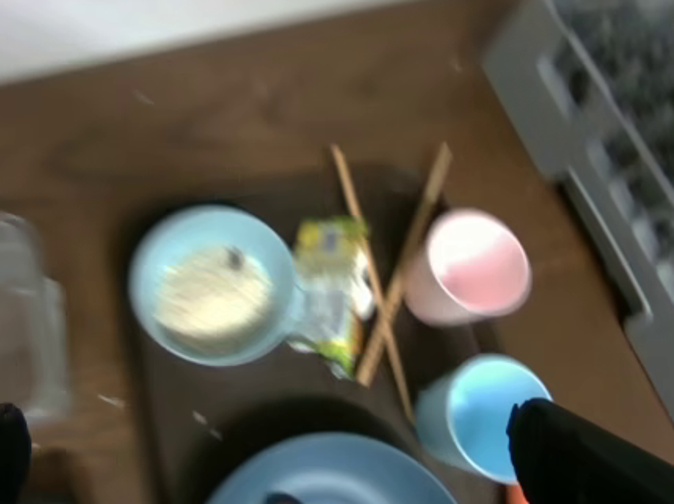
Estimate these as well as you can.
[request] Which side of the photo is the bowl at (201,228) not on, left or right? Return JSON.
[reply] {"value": "right"}
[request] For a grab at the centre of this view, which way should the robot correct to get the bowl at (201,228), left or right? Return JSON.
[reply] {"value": "left"}
